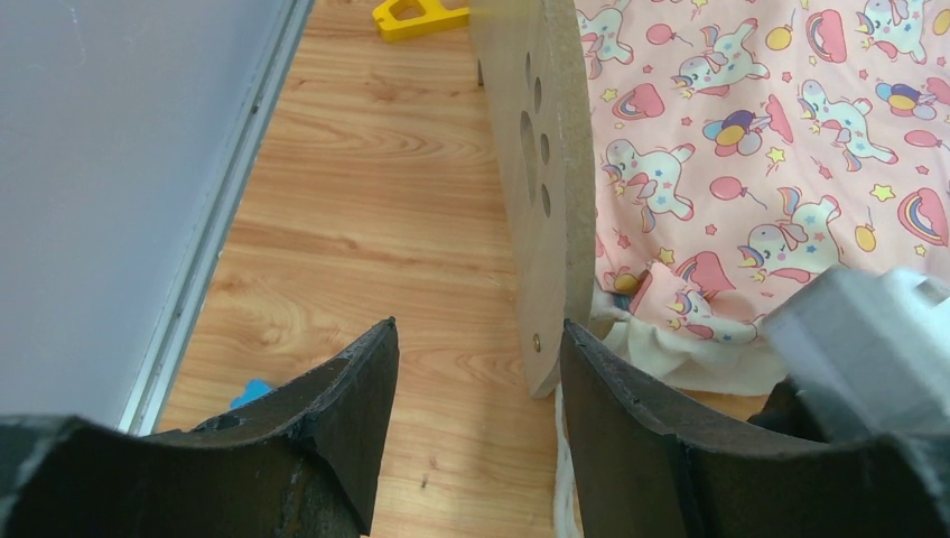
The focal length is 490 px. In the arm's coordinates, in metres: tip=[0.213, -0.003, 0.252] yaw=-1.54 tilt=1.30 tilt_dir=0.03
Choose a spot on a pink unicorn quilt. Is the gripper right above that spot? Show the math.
Pink unicorn quilt: at (770, 103)
Spot straight below the gripper: (485, 422)
Gap right in the image ≈ 0.163 m
Gap up in the image ≈ 0.155 m
Image right, in the arm's axes = (cos(yaw), sin(yaw)) = (cos(-1.54), sin(-1.54)) = (0.031, -1.000)
Image up, in the arm's axes = (-sin(yaw), cos(yaw)) = (1.000, 0.031)
Move = gap right × image right + gap up × image up = 0.163 × (0.031, -1.000) + 0.155 × (1.000, 0.031) = (0.160, -0.158) m
Goal = tip + move = (0.213, -0.003) + (0.160, -0.158) = (0.373, -0.161) m
Length of the move = √(0.160² + (-0.158)²) = 0.225 m
Lined up (within 0.02 m)? 0.225 ≥ 0.02, so no
